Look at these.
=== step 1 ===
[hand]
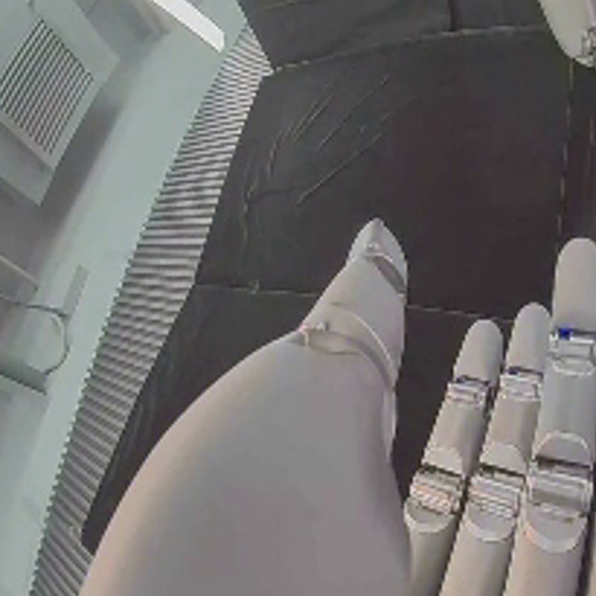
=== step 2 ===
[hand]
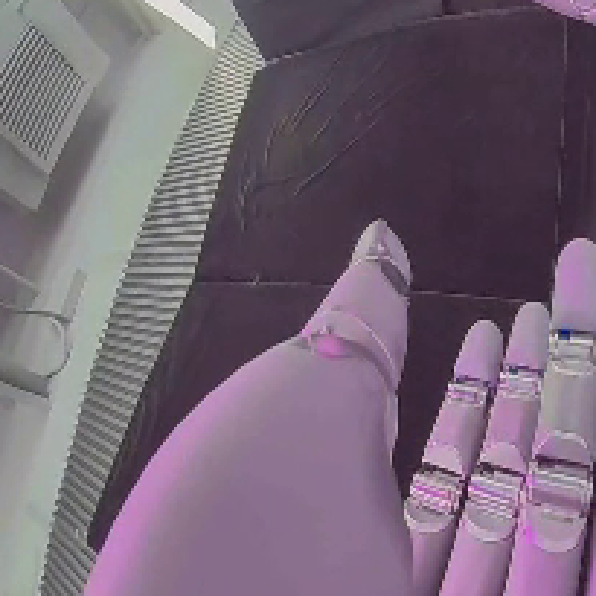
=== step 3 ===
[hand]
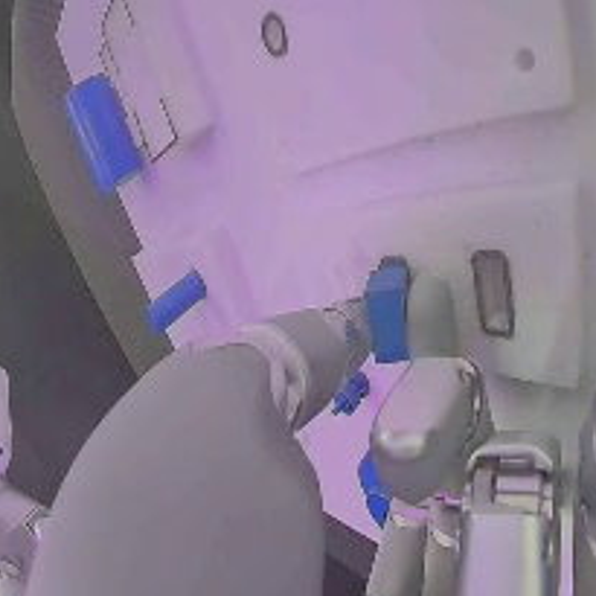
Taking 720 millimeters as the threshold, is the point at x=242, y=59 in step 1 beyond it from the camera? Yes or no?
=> Yes
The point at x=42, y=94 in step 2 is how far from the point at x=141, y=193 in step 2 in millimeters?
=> 900
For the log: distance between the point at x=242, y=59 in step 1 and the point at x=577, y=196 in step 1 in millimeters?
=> 1438
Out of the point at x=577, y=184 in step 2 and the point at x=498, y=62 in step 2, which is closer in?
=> point at x=577, y=184 in step 2
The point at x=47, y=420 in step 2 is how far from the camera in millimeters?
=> 1626
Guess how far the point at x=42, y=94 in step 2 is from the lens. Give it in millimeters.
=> 1918
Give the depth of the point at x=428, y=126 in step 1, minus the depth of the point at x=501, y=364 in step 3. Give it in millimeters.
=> 861
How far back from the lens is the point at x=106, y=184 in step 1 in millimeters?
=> 1996
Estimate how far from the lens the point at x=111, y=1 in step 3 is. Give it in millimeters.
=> 164
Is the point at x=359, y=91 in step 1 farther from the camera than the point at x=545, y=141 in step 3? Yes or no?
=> Yes
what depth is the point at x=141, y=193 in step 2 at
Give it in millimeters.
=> 1759
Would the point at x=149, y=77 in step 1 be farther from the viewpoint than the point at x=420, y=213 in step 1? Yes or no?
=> Yes
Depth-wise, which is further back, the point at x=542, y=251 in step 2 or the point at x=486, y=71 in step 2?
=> point at x=486, y=71 in step 2
